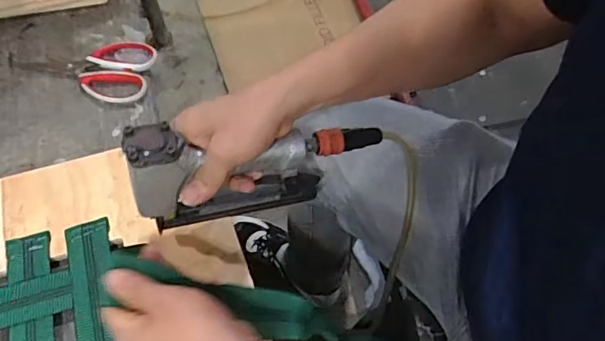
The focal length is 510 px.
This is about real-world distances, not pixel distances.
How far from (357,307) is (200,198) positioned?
0.658 meters

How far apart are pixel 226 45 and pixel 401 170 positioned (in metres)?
0.906

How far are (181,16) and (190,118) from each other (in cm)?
107.4

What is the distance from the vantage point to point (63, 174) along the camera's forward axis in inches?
23.71

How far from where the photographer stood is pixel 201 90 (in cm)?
129.0

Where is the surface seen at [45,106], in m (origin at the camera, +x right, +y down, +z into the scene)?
(-0.342, -0.085, 0.677)

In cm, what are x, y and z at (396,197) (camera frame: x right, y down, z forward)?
(10.9, 3.1, 58.8)

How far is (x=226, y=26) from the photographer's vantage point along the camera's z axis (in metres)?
1.389

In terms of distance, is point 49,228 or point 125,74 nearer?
point 49,228

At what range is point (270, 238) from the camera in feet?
3.445

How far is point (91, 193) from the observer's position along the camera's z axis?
590mm

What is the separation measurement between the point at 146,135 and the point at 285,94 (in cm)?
12.7

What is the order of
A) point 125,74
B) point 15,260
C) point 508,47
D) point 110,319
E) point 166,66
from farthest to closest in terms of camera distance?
point 166,66 → point 125,74 → point 15,260 → point 508,47 → point 110,319

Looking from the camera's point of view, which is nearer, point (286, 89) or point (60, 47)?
point (286, 89)

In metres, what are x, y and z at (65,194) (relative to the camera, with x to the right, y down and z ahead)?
(-0.275, 0.027, 0.590)

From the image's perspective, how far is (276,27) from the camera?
1.381 metres

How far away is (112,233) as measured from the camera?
571 mm

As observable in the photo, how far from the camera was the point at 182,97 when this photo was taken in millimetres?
1283

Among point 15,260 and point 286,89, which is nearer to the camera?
point 286,89

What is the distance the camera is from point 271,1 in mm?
1412

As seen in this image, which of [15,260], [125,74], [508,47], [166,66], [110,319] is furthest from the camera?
[166,66]

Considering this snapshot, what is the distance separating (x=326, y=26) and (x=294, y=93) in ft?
3.355

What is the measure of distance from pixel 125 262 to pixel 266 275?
57.3cm
